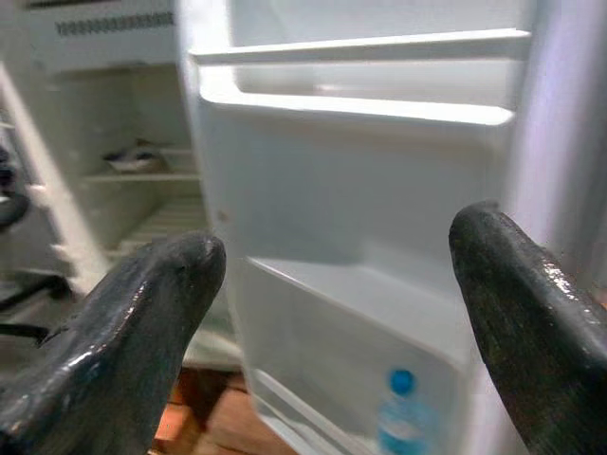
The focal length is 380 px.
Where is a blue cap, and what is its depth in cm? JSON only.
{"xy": [401, 378], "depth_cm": 42.7}
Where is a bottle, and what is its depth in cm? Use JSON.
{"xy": [403, 431], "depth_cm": 44.5}
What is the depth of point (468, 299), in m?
0.093
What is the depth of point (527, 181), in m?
0.236
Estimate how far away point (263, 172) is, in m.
0.477
